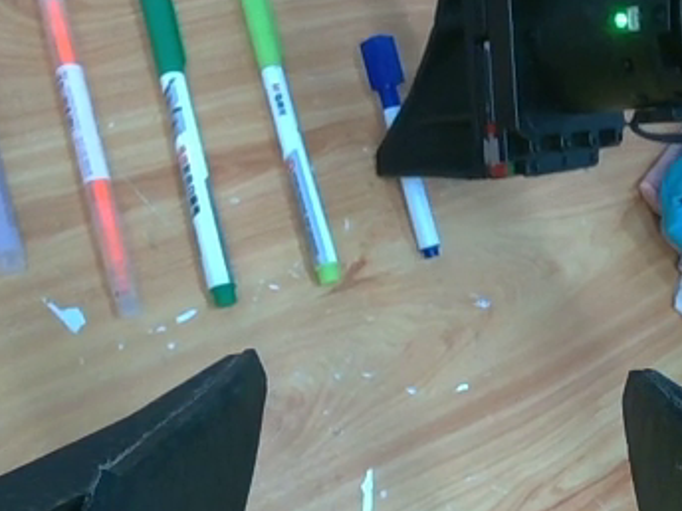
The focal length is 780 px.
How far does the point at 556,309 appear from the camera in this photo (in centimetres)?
38.0

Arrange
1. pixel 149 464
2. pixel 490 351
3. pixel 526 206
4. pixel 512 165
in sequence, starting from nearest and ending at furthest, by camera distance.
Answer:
pixel 149 464
pixel 512 165
pixel 490 351
pixel 526 206

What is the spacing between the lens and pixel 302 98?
0.363 m

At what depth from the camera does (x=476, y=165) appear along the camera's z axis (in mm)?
291

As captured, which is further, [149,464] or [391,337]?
[391,337]

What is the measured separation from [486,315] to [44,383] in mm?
190

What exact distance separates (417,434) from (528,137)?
0.458 feet

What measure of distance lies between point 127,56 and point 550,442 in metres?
0.254

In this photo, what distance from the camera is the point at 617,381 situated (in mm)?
380

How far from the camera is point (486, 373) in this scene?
35.5 centimetres

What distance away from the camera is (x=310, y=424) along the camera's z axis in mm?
319

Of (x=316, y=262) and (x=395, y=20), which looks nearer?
(x=316, y=262)

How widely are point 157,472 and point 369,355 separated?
0.240 m

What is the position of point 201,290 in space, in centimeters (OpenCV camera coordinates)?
(-5.5, 1.4, 31.9)

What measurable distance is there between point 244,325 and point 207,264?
0.029 metres

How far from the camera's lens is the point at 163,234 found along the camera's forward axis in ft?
1.054

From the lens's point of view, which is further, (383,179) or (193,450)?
(383,179)

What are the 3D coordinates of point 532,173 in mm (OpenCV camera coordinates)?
(71, -31, 283)

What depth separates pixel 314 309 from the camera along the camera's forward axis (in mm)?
334

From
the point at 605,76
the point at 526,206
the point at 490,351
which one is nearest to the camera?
the point at 605,76

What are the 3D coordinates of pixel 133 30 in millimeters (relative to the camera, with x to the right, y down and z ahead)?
(-86, -95, 343)

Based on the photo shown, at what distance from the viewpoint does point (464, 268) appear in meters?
0.367

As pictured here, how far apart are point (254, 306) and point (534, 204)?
0.159 metres
